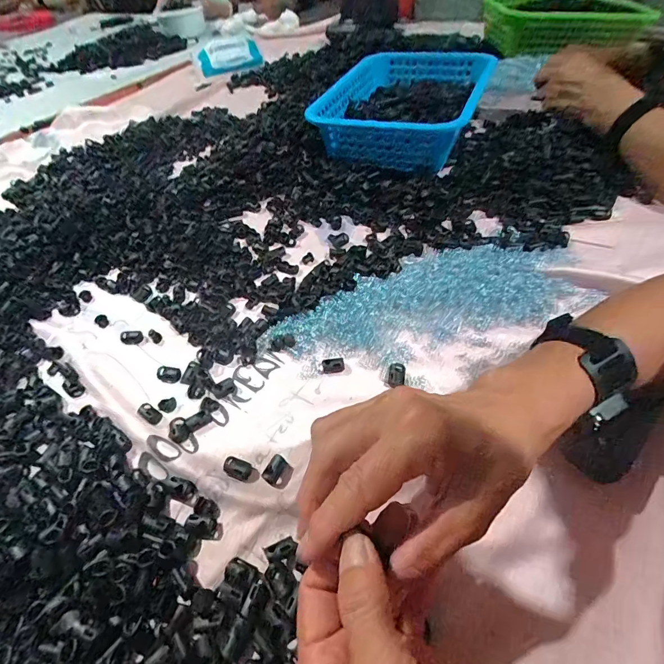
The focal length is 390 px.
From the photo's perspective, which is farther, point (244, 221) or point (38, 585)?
point (244, 221)

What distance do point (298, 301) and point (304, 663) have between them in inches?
11.43

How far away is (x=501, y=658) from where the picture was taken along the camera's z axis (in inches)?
8.65

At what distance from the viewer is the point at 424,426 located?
189 mm

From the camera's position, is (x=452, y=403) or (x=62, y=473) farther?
(x=62, y=473)

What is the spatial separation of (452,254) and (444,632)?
33.2 cm

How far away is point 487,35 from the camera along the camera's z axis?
80.9 centimetres

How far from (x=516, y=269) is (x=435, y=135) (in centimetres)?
20.0

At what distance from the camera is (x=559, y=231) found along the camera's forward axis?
1.439 ft

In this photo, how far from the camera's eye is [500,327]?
0.37 m

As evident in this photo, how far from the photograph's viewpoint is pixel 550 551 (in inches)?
9.82

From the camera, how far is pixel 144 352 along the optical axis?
1.286 ft

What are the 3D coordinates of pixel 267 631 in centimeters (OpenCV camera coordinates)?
(-3.8, 17.4, 22.9)

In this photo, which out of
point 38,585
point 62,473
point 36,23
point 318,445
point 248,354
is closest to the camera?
point 318,445

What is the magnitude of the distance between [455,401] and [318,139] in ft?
1.56

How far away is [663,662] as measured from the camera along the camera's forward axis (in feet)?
0.69

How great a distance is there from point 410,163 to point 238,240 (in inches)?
10.07

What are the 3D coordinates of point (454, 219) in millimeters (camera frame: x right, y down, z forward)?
(150, -138, 485)

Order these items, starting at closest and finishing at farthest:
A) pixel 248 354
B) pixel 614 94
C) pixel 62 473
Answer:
pixel 62 473, pixel 248 354, pixel 614 94

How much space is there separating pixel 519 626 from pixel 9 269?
1.872 feet

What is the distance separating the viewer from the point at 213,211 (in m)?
0.52

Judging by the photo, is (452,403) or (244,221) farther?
(244,221)

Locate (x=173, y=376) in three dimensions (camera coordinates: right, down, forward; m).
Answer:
(-0.146, 0.041, 0.364)
